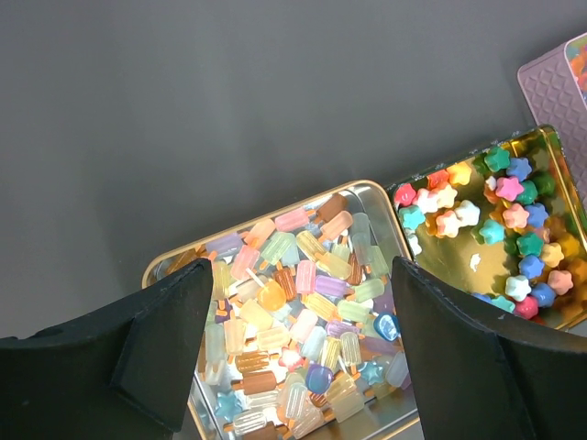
<question>Q: distance between point column 536, row 138 and point column 429, row 58? (in centimeters) Roughly is fine. Return JSON.</question>
<answer>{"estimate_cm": 12}</answer>
<question>Point column 443, row 401 and point column 508, row 304: which of them is farther from the lens? Return JSON.</question>
<answer>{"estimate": "point column 508, row 304"}</answer>
<question>What's the depth to point column 536, row 138? (in centimeters) Roughly is fine. Return JSON.</question>
<answer>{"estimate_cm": 33}</answer>
<question>Does the camera see point column 169, row 121 from a shorter distance than point column 443, row 101? Return JSON.</question>
<answer>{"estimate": true}</answer>
<question>Looking at this photo, what's the depth of point column 429, row 58? (in centimeters) Roughly is fine. Return JSON.</question>
<answer>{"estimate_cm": 34}</answer>
<question>Estimate the distance that separates point column 443, row 101 and point column 366, row 416. (in centimeters) Roughly is fine. Return JSON.</question>
<answer>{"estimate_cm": 29}</answer>
<question>Along the viewing direction, how far away is point column 366, row 416? (in centimeters) Roughly is fine. Return JSON.</question>
<answer>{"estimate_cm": 30}</answer>
<question>I want to know how far point column 508, row 304 is from point column 169, row 121. (in centimeters) Roughly is fine. Return JSON.</question>
<answer>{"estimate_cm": 34}</answer>
